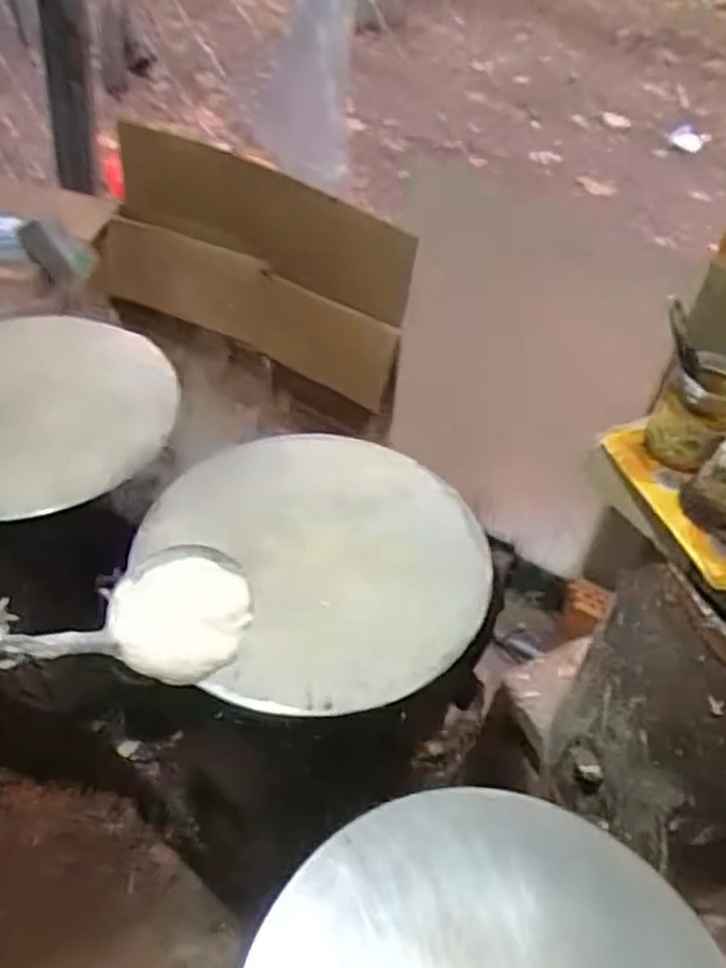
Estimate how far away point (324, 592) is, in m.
0.82
